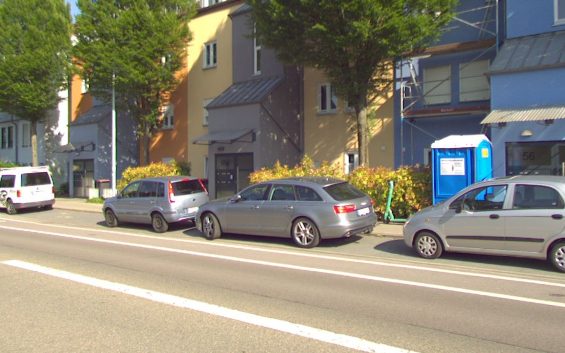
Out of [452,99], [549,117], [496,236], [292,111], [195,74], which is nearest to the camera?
[496,236]

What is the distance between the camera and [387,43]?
14.8m

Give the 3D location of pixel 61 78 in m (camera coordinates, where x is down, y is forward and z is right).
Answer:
(-5.41, 29.50, -12.58)

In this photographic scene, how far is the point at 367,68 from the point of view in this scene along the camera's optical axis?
52.9 ft

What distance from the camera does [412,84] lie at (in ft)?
61.1

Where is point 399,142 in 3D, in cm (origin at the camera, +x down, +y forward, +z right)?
(-117, 1919, 414)

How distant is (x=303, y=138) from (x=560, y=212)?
1360 centimetres

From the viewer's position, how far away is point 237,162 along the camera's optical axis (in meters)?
20.8

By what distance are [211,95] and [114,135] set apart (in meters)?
5.06

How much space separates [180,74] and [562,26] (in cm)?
1743

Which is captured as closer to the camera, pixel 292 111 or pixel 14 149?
pixel 292 111

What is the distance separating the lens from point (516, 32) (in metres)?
15.7

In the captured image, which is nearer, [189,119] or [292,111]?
[292,111]

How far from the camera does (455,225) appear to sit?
989 centimetres

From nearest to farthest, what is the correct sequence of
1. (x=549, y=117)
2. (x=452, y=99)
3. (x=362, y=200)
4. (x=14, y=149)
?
(x=362, y=200), (x=549, y=117), (x=452, y=99), (x=14, y=149)

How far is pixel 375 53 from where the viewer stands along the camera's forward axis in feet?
54.6

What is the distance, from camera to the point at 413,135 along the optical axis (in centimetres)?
1873

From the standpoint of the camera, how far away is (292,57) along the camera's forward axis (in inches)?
694

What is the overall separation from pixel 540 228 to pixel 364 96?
9.02 metres

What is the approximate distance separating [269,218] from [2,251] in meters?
5.57

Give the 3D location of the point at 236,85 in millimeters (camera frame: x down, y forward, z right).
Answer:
(-3809, 22735, -1992)

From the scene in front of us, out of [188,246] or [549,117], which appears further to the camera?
[549,117]

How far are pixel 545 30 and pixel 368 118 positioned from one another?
5.59m
